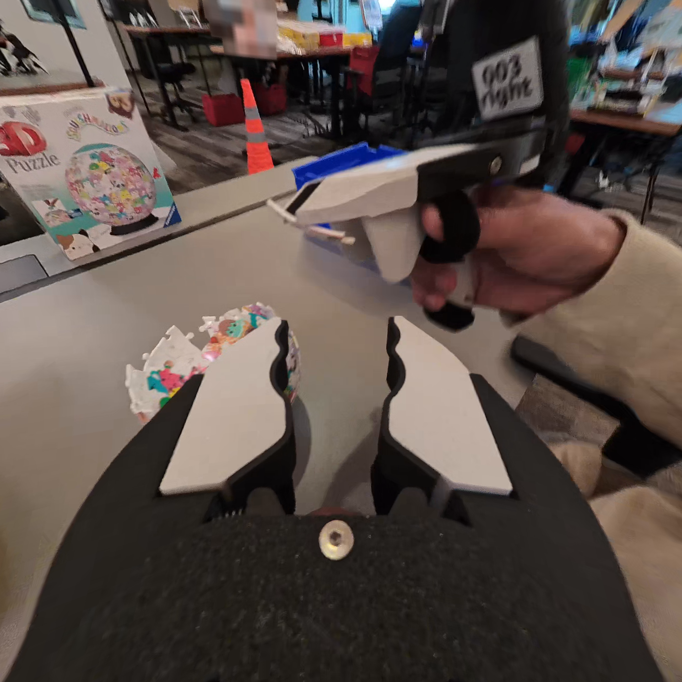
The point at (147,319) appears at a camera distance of 373 millimeters.
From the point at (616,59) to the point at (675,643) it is 3001 millimeters.
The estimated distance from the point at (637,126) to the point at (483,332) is 1405 millimeters.
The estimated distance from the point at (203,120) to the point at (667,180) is 5206 millimeters.
